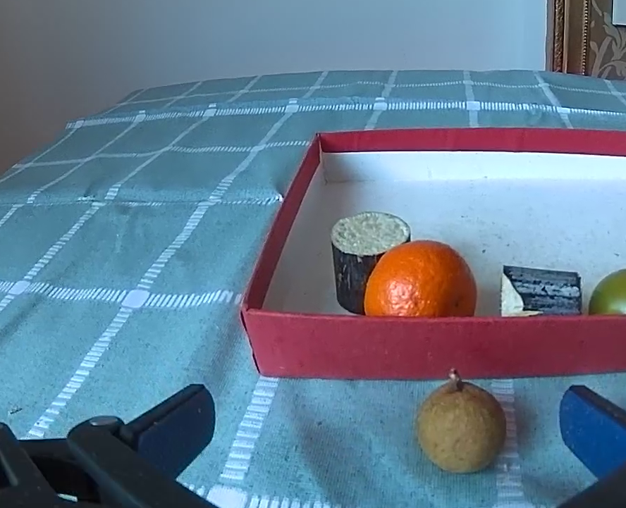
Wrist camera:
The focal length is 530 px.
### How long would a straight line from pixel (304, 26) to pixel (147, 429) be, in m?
0.797 metres

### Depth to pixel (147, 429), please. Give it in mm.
101 millimetres

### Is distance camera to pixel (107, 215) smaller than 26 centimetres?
No

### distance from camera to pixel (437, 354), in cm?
17.6 centimetres

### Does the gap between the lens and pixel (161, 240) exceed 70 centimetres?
No

